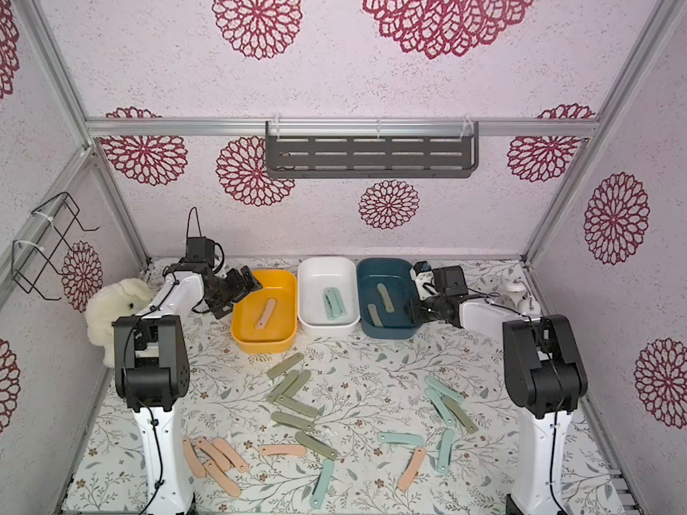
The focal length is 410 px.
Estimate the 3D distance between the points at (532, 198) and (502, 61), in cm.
40.5
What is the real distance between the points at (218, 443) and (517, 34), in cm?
104.1
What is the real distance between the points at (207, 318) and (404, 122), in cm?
69.8
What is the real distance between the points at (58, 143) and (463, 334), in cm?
105.1
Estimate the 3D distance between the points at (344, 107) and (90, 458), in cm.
95.0
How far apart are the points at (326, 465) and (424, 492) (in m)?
0.205
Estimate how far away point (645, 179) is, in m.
0.847
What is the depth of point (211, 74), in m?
0.870
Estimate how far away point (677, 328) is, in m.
0.778
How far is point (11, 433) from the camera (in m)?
0.743
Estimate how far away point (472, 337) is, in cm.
106.1
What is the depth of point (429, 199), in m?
1.135
